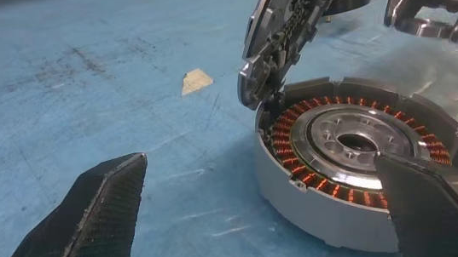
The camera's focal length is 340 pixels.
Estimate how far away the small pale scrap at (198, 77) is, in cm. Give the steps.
Physical size ≈ 2.2 cm
Endpoints: (182, 85), (208, 74)
Size in the image = √((208 - 182)² + (85 - 74)²) = 28 px
Distance from the camera = focal length × physical size / size in the image = 340 × 2.2 / 28 = 26.7 cm
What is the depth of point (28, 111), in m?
0.22
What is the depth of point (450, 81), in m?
0.24
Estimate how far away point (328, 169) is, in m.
0.14
